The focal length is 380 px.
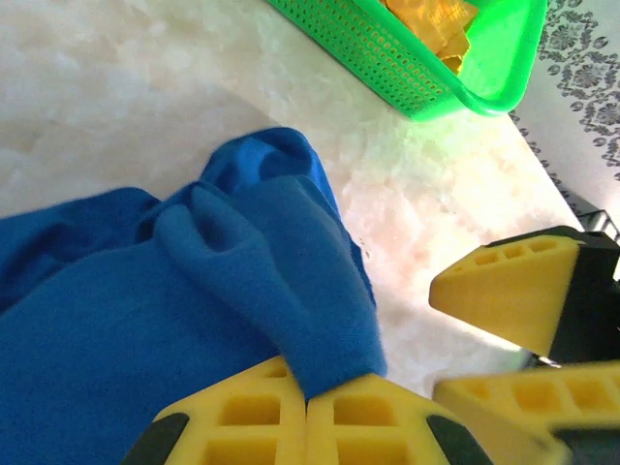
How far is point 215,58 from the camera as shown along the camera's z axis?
0.340 meters

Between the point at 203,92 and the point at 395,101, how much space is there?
0.659 ft

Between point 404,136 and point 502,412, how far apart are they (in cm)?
36.4

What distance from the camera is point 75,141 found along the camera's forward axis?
0.903ft

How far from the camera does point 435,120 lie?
1.476ft

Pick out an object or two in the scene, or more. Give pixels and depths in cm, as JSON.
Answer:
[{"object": "blue cloth", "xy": [321, 321], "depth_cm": 8.6}]

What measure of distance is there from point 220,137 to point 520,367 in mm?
404

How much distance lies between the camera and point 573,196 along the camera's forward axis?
0.586 m

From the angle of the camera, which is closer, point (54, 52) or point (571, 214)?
point (54, 52)

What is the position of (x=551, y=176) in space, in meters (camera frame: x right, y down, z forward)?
(0.390, -0.093, 0.593)

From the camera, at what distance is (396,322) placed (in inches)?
14.36

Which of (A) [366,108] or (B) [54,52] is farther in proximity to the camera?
(A) [366,108]

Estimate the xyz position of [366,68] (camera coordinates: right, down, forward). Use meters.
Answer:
(0.063, -0.168, 0.381)

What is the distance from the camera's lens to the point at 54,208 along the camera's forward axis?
249 millimetres

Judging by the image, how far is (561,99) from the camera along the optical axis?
0.525 metres

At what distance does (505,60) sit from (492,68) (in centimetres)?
1.3

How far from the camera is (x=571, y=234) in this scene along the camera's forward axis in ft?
0.550

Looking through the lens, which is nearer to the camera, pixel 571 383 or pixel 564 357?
pixel 571 383
